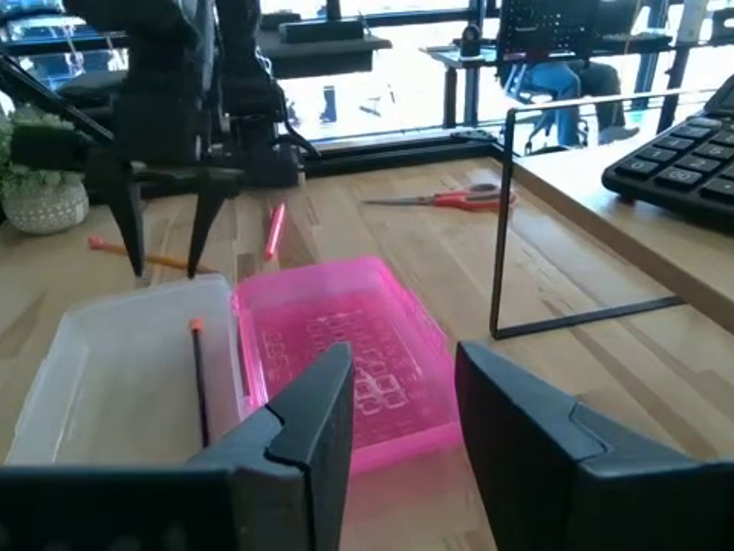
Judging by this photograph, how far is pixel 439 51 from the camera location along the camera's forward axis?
117.27 inches

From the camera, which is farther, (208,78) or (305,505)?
(208,78)

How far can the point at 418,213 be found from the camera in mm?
625

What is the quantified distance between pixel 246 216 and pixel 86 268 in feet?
0.653

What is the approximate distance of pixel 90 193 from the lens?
702 millimetres

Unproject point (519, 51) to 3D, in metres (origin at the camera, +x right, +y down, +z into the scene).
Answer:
(0.811, -1.197, 2.638)

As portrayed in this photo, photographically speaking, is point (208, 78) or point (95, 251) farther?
point (95, 251)

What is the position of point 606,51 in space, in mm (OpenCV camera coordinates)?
(1336, -1253, 2759)

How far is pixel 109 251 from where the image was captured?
573mm

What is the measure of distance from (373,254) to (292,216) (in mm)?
155

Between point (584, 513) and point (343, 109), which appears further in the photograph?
point (343, 109)

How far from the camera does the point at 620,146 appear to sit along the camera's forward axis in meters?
0.335

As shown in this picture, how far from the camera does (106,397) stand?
358 millimetres

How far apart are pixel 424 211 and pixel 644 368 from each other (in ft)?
1.090

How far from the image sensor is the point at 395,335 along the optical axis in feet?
1.330

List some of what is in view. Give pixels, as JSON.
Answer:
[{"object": "pink tray", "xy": [341, 337]}]

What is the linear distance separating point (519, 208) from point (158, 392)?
0.466 m

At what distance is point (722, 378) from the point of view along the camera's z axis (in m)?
0.350
